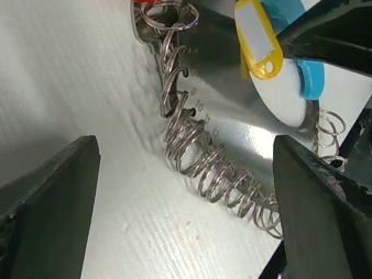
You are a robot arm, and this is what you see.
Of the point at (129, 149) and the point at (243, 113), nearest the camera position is the point at (129, 149).
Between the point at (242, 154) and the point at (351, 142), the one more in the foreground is the point at (242, 154).
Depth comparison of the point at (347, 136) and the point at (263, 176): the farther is the point at (347, 136).
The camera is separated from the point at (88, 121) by 158 millimetres.
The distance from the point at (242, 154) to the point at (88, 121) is 101 millimetres.
